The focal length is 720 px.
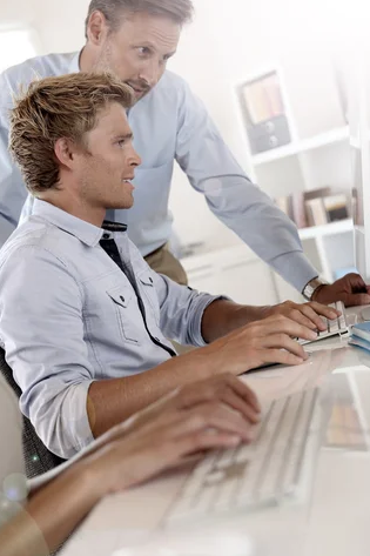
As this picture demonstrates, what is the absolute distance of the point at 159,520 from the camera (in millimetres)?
467

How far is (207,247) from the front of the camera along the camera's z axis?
1022 millimetres

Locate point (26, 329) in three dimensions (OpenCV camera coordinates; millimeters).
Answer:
(-192, 63, 867)

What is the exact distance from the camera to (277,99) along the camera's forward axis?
105 cm

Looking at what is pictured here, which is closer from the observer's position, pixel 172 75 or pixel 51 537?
pixel 51 537

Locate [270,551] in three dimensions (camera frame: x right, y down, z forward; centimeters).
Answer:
(5, 14, 38)

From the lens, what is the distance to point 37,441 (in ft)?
2.97

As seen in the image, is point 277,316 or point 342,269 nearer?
point 277,316

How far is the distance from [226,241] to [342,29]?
0.34m

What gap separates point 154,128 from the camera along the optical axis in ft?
3.23

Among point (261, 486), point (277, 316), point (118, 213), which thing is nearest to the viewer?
point (261, 486)

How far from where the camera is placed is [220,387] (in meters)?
0.62

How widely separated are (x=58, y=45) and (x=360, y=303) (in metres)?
0.58

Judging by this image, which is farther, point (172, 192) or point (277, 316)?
point (172, 192)

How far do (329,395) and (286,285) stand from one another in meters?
0.39

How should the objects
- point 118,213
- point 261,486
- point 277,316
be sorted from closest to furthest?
1. point 261,486
2. point 277,316
3. point 118,213

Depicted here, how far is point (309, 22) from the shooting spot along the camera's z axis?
1.01 metres

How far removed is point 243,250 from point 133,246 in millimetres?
159

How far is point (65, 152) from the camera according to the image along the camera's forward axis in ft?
3.02

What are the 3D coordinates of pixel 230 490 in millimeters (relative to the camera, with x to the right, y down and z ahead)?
(30, 137, 469)

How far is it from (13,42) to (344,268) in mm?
571

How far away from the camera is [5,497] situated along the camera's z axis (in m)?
0.63

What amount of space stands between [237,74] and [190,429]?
61 cm
